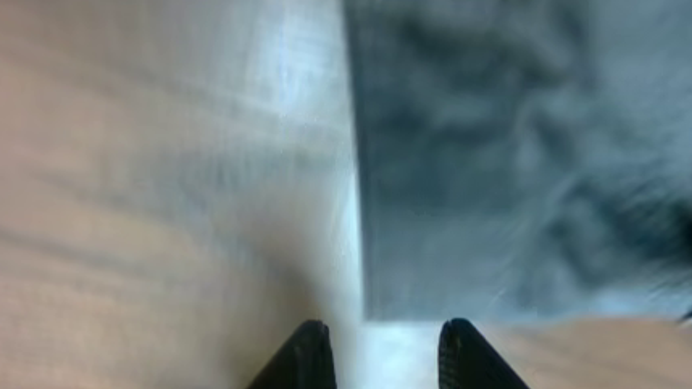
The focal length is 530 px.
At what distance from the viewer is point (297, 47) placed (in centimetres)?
14.5

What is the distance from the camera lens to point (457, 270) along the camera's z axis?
18.8cm

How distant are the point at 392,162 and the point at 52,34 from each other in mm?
104

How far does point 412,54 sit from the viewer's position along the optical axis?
0.467ft

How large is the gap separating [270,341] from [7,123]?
0.122m

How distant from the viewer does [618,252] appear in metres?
0.175

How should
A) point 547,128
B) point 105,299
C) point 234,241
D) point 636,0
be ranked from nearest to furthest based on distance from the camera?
point 636,0 < point 547,128 < point 234,241 < point 105,299

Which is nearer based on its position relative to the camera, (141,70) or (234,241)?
(141,70)

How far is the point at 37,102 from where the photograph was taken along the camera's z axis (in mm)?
163

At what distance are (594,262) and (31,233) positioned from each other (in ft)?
0.653

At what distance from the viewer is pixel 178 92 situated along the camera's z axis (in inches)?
6.17

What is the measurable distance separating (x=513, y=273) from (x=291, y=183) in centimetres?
8.5

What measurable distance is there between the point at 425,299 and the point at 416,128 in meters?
0.073

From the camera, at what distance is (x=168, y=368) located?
23.6 cm

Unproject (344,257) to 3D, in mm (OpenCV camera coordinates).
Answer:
(0, 22, 189)

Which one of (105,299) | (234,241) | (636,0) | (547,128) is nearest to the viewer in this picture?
(636,0)

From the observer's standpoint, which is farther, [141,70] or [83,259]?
[83,259]

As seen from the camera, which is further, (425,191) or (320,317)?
(320,317)

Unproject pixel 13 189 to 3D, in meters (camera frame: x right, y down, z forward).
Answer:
(-0.112, -0.002, 0.185)

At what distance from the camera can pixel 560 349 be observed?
0.684ft

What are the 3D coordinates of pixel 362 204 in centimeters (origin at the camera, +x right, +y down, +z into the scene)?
(0.6, 0.3, 17.4)

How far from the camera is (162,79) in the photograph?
0.155 m

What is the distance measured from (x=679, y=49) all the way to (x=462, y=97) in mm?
60
